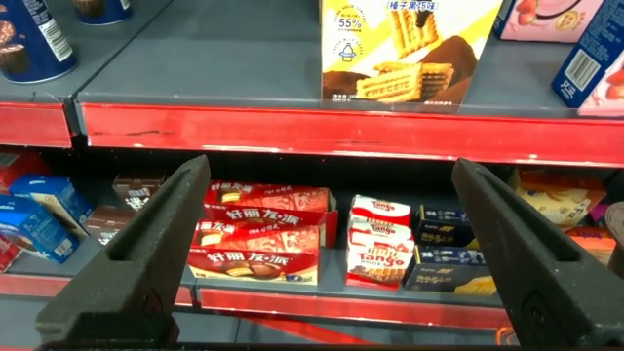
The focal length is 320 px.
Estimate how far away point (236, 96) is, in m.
0.291
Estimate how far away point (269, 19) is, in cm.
42.1
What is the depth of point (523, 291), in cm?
8.4
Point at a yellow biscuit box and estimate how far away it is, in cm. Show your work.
Location: (404, 47)
Opposite edges: (322, 53), (481, 53)
Apparent size = 481 - 322 = 159 px
Actual size: about 11.7 cm
Depth = focal length * actual size / apparent size = 320 * 11.7 / 159 = 23.5 cm
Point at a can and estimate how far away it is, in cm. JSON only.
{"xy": [37, 57], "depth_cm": 31.2}
